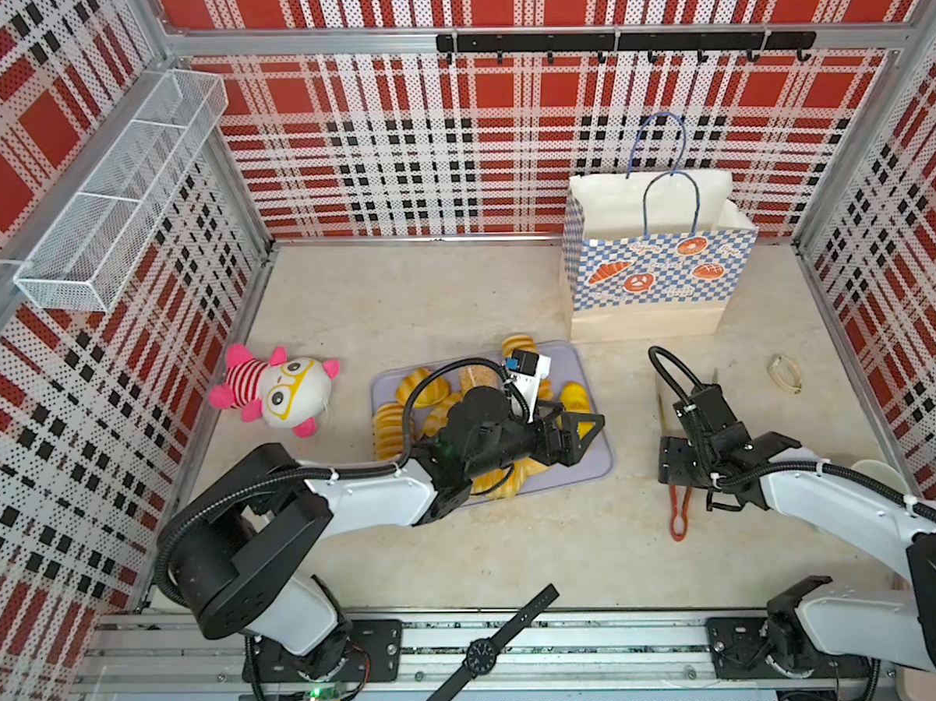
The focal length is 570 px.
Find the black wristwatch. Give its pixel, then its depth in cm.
(482, 655), 74.0 cm
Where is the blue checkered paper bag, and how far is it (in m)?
(654, 247), 0.888 m
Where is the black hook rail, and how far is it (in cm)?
(549, 44), 89.1 cm
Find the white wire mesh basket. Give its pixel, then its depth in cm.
(83, 261), 69.2 cm
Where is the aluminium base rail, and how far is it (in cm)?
(579, 680), 73.4 cm
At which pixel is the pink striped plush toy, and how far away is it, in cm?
(281, 389), 91.7 cm
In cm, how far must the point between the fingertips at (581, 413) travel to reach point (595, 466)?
13.7
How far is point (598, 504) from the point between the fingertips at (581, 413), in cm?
16.3
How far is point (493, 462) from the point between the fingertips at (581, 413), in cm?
16.6
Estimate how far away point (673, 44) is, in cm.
92.6
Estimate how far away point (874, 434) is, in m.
0.99
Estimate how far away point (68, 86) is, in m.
0.74
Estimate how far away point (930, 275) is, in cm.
90.4
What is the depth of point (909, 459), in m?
0.96
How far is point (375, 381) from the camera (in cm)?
100.5
